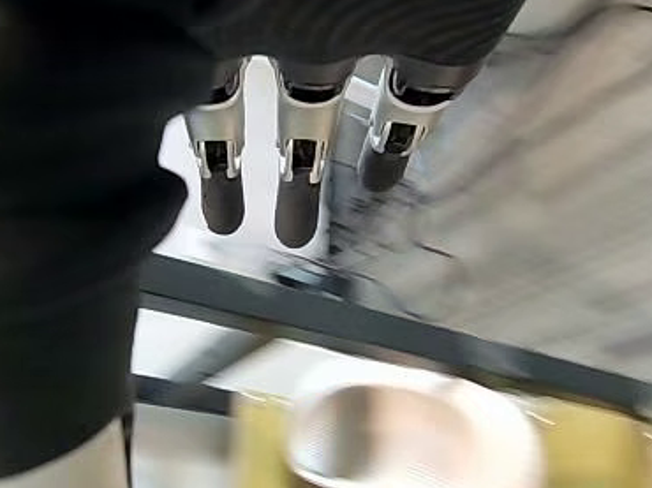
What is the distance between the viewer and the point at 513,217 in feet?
3.138

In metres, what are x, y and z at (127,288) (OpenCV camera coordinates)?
(-0.023, 0.005, 0.061)

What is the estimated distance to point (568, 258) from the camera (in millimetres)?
858

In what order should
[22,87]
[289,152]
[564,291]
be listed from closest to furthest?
[22,87], [289,152], [564,291]

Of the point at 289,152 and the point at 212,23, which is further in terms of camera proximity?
the point at 289,152

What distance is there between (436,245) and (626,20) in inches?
18.56

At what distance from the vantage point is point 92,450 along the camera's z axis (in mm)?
64

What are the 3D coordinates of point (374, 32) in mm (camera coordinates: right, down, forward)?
(6, -27, 71)

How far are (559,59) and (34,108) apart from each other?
104.9 cm

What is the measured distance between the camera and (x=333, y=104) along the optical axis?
0.452 feet

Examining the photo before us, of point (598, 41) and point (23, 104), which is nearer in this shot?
point (23, 104)

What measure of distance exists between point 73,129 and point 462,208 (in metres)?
1.057

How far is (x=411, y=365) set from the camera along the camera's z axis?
0.369 m

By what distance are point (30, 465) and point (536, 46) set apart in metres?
1.098

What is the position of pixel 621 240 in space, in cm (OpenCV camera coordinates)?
(40.0, -0.5, 80.0)

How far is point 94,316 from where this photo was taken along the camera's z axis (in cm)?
5.7

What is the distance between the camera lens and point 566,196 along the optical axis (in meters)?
0.883

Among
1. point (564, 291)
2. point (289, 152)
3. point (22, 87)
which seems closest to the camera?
point (22, 87)

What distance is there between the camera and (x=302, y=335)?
0.327 metres

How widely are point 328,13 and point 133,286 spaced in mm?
41

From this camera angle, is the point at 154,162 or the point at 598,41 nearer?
the point at 154,162

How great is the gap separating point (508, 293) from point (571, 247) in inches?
4.88

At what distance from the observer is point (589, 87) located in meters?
0.899
